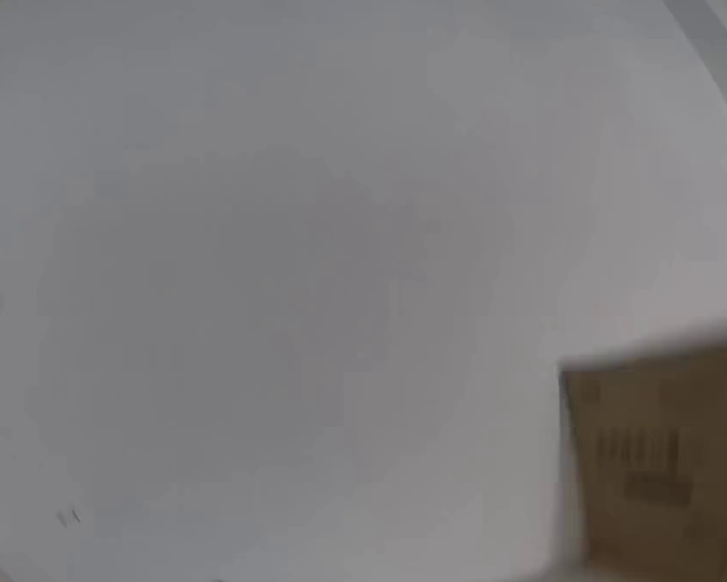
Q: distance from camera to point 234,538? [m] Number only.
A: 0.966
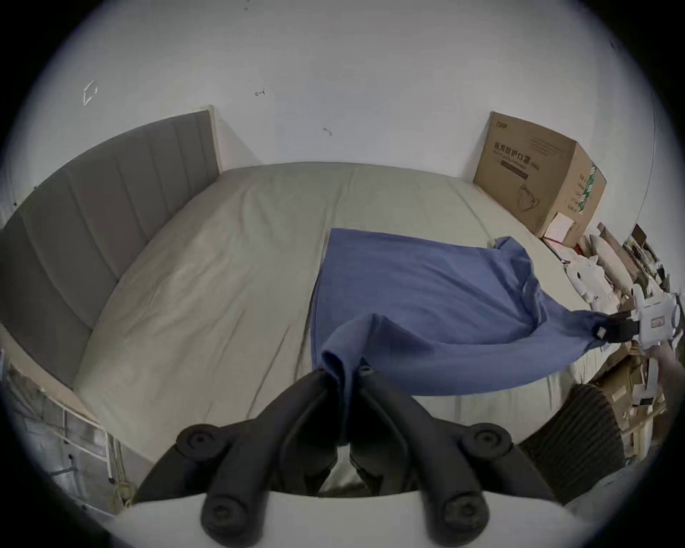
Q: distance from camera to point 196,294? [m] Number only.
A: 0.317
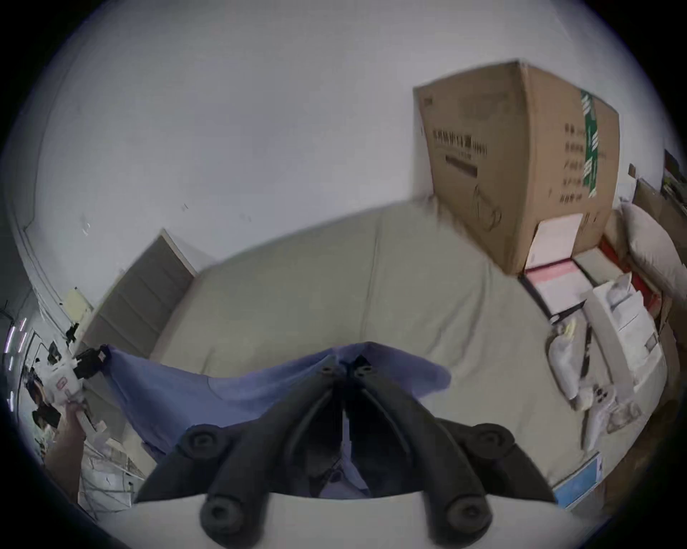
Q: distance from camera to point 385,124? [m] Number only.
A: 0.682
